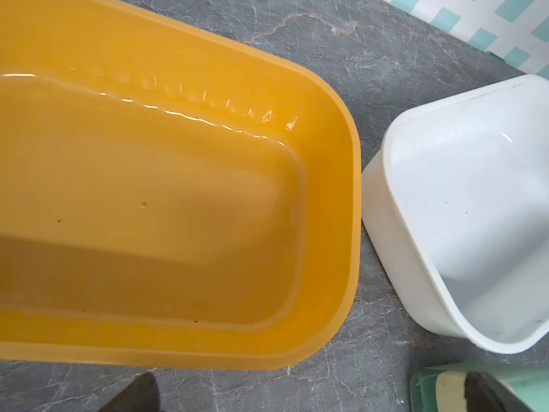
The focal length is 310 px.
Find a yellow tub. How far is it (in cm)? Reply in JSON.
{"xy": [112, 169], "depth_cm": 19.8}
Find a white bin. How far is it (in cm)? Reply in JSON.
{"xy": [497, 227], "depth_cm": 30.2}
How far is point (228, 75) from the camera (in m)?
0.20
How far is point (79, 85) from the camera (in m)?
0.20
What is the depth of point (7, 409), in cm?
15.2
